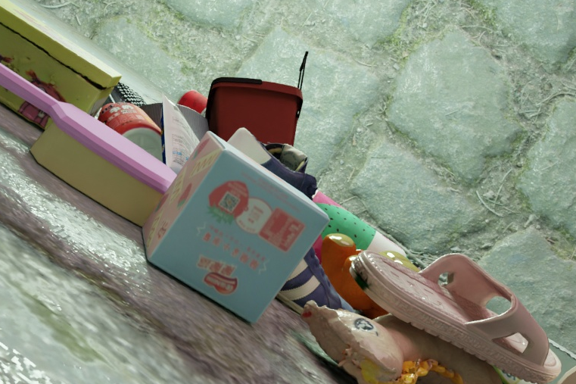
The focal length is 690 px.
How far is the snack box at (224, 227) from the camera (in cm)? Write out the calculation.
Opposite edges: (166, 189), (293, 274)
Actual span ≈ 11.2 cm
Apparent span = sqrt((293 - 166)^2 + (274 - 189)^2) = 153 px
Distance from the camera = focal length * actual span / apparent span = 690 * 11.2 / 153 = 50.5 cm
